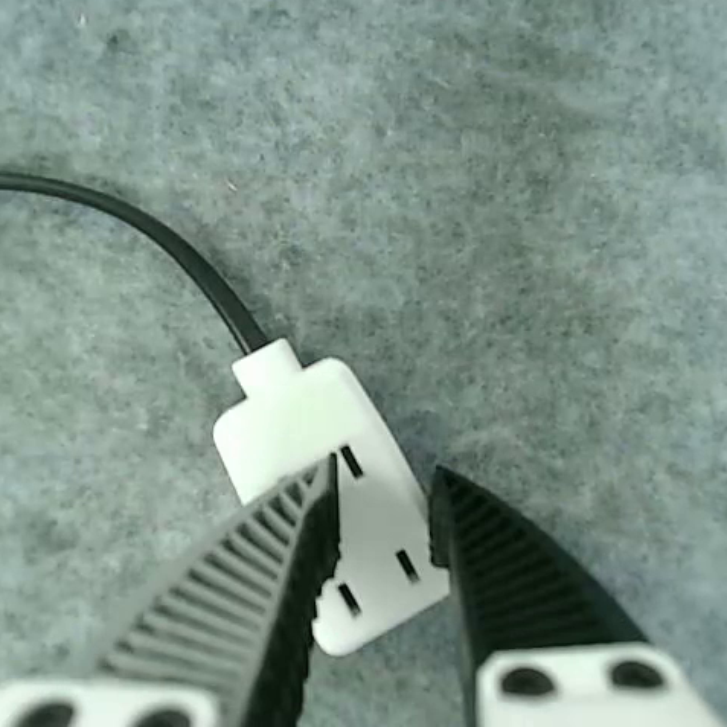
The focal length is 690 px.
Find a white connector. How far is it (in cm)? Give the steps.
Position in the image: (301, 415)
Edges: (255, 353), (400, 624)
Apparent size = sqrt((400 - 255)^2 + (624 - 353)^2) = 307 px
Physical size ≈ 5.7 cm
Distance from the camera = focal length * physical size / apparent size = 690 * 5.7 / 307 = 12.8 cm
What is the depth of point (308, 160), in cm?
13.9
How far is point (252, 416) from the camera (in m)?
0.129
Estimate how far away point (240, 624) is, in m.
0.082
